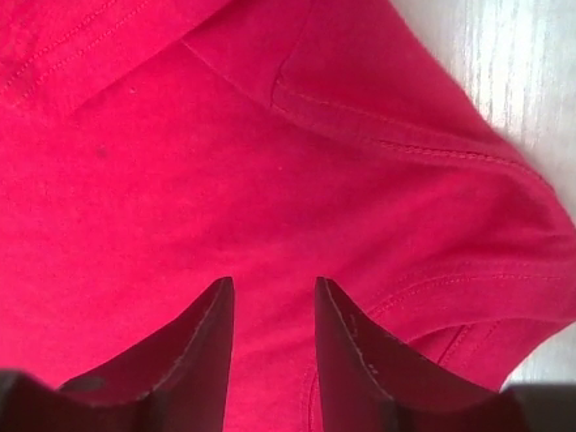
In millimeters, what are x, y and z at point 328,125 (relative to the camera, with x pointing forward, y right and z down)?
(167, 13, -29)

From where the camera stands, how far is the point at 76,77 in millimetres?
185

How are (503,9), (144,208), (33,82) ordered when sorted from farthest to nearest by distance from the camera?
(144,208) > (33,82) > (503,9)

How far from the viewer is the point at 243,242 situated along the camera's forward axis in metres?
0.210

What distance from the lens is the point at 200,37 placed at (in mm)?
169

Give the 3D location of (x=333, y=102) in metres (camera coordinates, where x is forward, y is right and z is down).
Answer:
(0.166, 0.015, -0.036)

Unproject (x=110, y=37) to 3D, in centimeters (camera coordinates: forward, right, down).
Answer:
(17.5, -6.1, -6.1)

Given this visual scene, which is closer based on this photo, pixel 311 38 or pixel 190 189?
pixel 311 38

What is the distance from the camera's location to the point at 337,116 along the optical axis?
0.167m

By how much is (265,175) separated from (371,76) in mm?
55

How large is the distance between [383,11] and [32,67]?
0.122 metres

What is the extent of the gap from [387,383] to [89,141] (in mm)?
171

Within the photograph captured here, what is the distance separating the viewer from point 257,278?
0.708ft

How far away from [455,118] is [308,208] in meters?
0.062

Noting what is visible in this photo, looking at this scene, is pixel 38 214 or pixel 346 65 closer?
pixel 346 65

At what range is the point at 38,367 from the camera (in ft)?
0.903

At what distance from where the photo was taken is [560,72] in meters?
0.161

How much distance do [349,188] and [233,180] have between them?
46 mm

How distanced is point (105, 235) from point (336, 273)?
0.105m

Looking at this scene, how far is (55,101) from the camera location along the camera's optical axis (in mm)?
191

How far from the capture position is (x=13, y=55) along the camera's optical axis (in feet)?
0.571

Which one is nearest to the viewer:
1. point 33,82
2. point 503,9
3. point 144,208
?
point 503,9

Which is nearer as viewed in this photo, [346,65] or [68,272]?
[346,65]
